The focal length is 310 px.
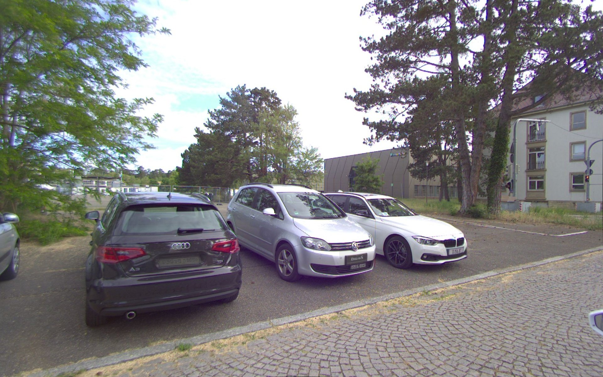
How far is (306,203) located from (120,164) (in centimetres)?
628

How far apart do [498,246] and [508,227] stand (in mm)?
4824

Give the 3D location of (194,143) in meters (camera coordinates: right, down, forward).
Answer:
(-26.62, -11.02, 75.62)

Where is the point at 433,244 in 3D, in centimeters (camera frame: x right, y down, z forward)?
(254, 102, 605)

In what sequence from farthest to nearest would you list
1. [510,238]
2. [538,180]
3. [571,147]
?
[538,180] > [571,147] > [510,238]

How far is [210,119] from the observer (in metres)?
49.4

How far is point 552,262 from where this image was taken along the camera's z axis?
23.7ft

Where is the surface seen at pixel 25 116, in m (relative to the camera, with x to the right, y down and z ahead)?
(-6.50, -1.67, 7.24)

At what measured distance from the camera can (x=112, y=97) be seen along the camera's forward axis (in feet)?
27.2

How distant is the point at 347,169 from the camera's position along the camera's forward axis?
2843 inches

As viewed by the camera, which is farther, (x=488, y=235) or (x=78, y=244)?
(x=488, y=235)

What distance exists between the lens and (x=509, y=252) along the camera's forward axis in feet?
25.8

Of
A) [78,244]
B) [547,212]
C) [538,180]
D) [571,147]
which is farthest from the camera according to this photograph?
[538,180]

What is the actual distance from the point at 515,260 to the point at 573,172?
141 ft

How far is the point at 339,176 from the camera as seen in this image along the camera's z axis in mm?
74739

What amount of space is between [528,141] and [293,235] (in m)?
46.5

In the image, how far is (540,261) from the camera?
7.21 metres

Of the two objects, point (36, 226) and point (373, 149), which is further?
point (373, 149)

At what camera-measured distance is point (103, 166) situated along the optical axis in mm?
10586

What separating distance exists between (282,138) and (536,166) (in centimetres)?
3417

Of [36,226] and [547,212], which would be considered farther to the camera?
[547,212]

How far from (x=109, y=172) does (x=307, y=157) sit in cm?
3783

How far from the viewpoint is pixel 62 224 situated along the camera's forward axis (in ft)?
25.2
